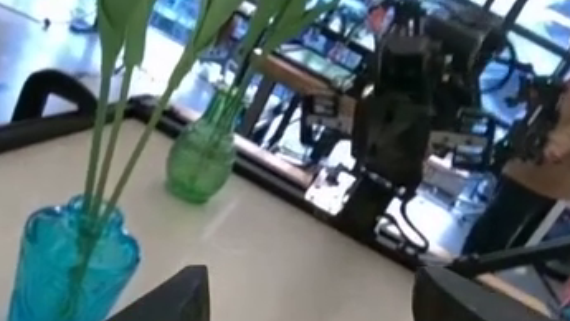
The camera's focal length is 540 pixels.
how far pixel <35, 15> from the tulip vase @ <68, 277>
Round it.
4.4 m
Guess how far the tulip vase @ <68, 277> is from the lens. Round it.
0.3 m
Calculate the distance from pixel <544, 42> to pixel <458, 270>. Round it.
4.6 m
Of pixel <30, 20> and pixel <458, 270>, is the latter farther from the camera?
Nope
Estimate the camera's range to pixel <35, 15>. Round it.
4.1 m
